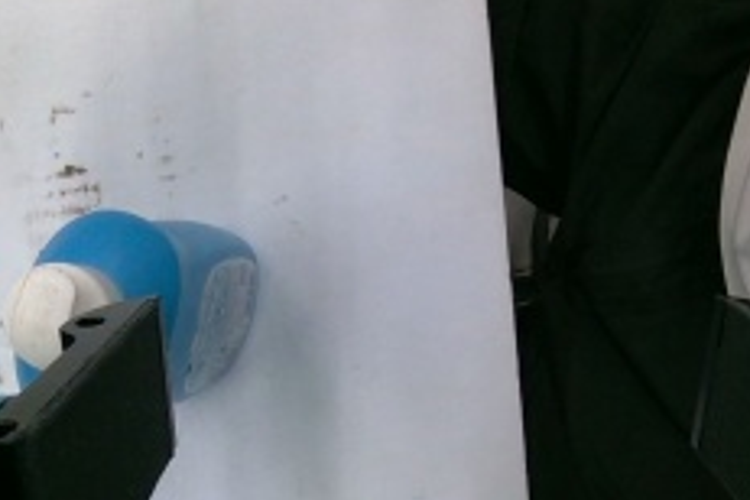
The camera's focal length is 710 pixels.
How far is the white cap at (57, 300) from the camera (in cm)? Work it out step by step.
Real size: about 3.0 cm
Endpoints: (11, 343), (90, 271)
Size in the image = sqrt((90 - 11)^2 + (343 - 271)^2) = 107 px
Depth = focal length * real size / size in the image = 710 * 3.0 / 107 = 19.9 cm
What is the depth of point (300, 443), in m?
0.401
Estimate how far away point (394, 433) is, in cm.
40.0
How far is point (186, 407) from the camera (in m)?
0.401
